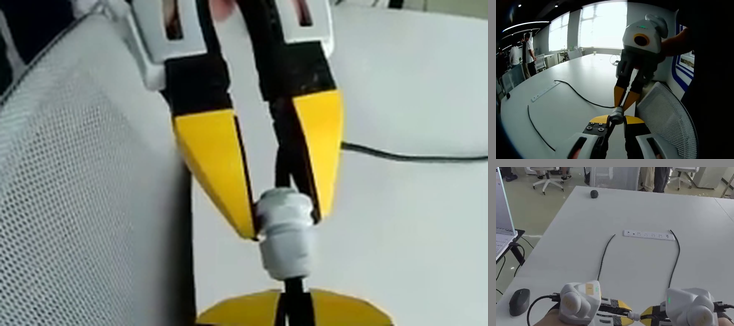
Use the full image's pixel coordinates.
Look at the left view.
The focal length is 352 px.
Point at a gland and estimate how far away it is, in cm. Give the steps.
Location: (286, 228)
Edge pixels: (257, 236), (314, 233)
Span in pixels = sqrt((314 - 257)**2 + (236 - 233)**2) = 57 px
True span ~ 1.9 cm
Depth = focal length * true span / span in pixels = 352 * 1.9 / 57 = 11.7 cm
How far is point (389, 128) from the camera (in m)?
0.40
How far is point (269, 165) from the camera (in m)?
0.35
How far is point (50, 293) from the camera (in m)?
0.17
